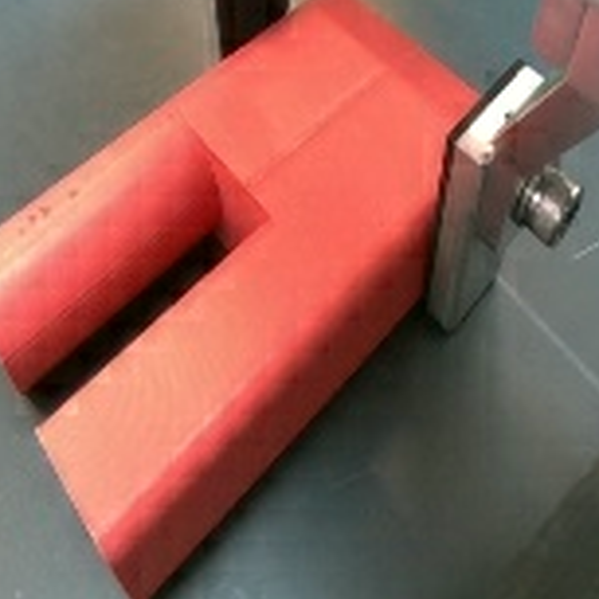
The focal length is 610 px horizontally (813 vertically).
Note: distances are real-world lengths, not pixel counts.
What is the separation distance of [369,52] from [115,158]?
62 mm

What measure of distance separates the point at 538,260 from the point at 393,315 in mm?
39

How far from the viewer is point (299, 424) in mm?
119

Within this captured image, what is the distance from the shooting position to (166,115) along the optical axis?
0.14 meters

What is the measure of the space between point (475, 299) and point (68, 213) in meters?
0.09

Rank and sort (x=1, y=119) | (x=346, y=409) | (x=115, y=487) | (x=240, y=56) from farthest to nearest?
1. (x=1, y=119)
2. (x=240, y=56)
3. (x=346, y=409)
4. (x=115, y=487)

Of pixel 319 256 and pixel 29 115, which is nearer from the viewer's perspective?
pixel 319 256

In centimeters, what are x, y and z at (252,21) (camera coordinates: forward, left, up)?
(15.9, 1.2, 5.4)

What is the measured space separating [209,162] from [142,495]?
59 mm

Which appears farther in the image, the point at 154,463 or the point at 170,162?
the point at 170,162

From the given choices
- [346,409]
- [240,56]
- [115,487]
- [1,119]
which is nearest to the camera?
[115,487]

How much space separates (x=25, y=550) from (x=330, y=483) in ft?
0.19

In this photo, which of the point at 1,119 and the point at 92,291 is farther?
the point at 1,119

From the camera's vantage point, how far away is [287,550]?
0.370 ft

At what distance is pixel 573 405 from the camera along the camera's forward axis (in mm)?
124

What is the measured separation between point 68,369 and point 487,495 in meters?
0.09

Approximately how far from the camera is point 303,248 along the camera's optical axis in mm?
119

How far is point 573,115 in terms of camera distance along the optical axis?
0.327 ft

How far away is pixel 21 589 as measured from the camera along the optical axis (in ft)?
0.36

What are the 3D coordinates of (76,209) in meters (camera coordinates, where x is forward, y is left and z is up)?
(0.127, 0.046, 0.014)

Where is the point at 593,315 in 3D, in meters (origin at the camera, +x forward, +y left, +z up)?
(0.134, -0.065, -0.003)

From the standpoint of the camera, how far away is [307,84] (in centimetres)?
14.1

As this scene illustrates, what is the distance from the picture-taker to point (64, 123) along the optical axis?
0.17m
